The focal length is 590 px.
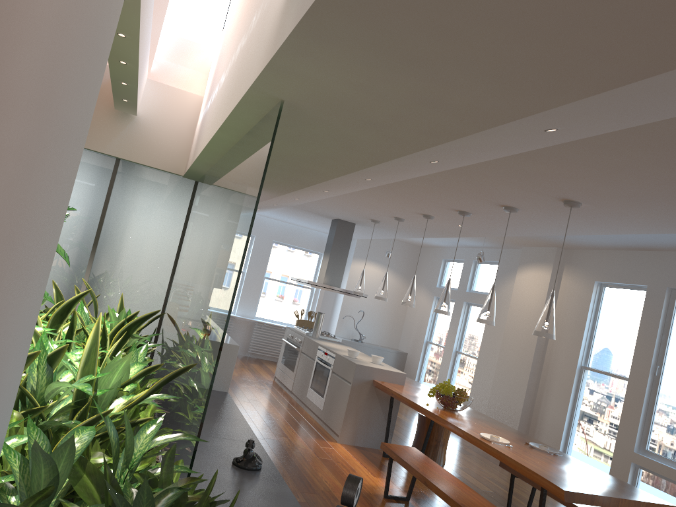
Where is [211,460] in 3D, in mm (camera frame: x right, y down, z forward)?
(-745, 1220, 3452)

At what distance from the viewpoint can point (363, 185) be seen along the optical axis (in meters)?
5.00

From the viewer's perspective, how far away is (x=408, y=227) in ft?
24.6

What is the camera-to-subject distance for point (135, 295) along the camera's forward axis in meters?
5.76

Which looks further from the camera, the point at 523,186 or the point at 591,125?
the point at 523,186

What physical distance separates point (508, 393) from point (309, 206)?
356 cm

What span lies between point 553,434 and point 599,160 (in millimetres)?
4668

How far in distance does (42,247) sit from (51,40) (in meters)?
0.56

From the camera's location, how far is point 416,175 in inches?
175

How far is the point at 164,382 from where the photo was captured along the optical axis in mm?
2631

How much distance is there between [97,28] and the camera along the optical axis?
165 centimetres

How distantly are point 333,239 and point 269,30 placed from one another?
6006 mm

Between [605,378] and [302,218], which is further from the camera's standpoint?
[302,218]

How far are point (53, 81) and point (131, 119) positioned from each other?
433 centimetres

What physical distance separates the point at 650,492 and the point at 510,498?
1.62 metres

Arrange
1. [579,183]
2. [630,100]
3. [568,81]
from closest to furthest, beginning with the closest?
[568,81], [630,100], [579,183]

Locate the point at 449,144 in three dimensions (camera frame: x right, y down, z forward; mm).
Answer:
(516, -501, 2701)

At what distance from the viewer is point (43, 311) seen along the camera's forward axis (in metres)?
5.16

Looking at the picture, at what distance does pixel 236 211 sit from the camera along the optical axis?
299 cm

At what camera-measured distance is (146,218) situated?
5.78m

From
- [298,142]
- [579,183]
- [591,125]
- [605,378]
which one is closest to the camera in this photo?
[591,125]

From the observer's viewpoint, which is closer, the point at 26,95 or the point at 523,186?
the point at 26,95

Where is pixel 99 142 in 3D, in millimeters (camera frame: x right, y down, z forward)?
(-2262, -1048, 5548)
